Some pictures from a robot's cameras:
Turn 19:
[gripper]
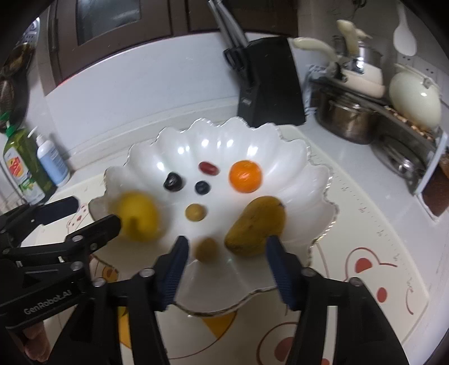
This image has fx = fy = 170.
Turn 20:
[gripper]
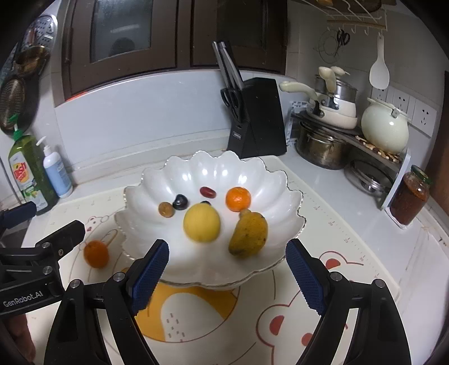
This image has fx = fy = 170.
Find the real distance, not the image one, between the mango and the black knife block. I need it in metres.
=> Approx. 0.300m
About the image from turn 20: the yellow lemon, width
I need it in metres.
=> Approx. 0.054m
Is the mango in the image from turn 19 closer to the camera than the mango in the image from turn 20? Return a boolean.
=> True
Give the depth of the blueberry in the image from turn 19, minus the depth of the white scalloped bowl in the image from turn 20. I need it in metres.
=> -0.120m
